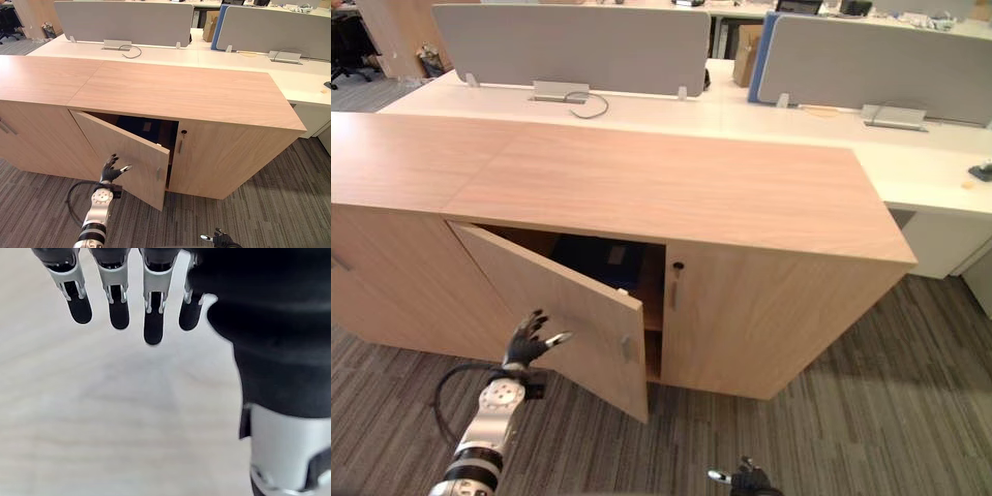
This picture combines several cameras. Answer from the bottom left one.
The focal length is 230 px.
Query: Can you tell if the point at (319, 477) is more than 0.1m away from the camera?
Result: Nope.
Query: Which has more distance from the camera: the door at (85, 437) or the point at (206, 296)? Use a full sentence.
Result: Seen from the camera, of the point at (206, 296) and the door at (85, 437) the further one is the door at (85, 437).
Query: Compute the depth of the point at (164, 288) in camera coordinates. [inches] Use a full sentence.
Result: The z-distance from the camera to the point at (164, 288) is 5.9in.
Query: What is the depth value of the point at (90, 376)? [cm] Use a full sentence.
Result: The estimated depth of the point at (90, 376) from the camera is 28.7cm.
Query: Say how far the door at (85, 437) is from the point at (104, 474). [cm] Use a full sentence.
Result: Measured in 3D, the distance from the door at (85, 437) to the point at (104, 474) is 4.7cm.
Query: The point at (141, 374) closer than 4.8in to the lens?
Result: Nope.
